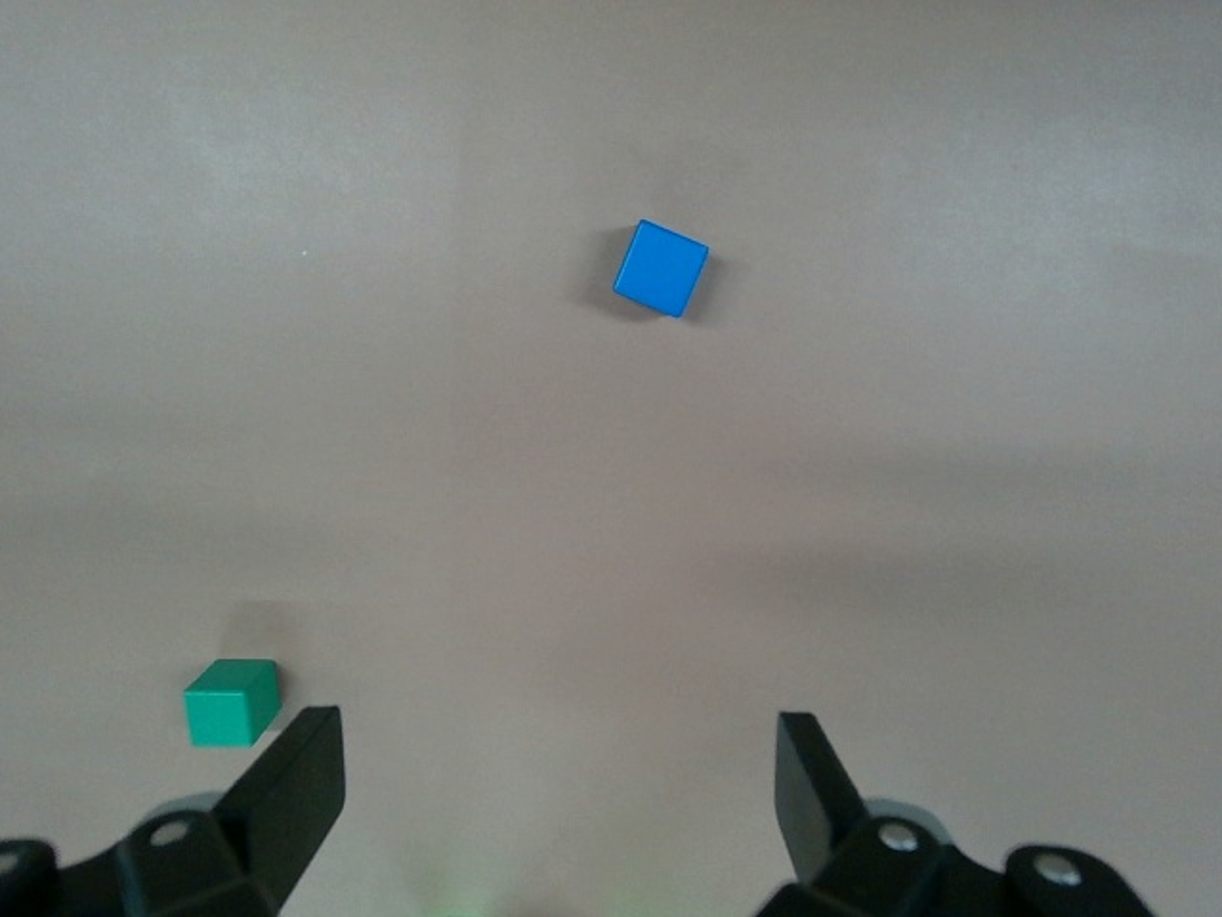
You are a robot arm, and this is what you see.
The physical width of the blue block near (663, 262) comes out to 5.0 centimeters.
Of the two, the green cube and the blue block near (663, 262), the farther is the green cube.
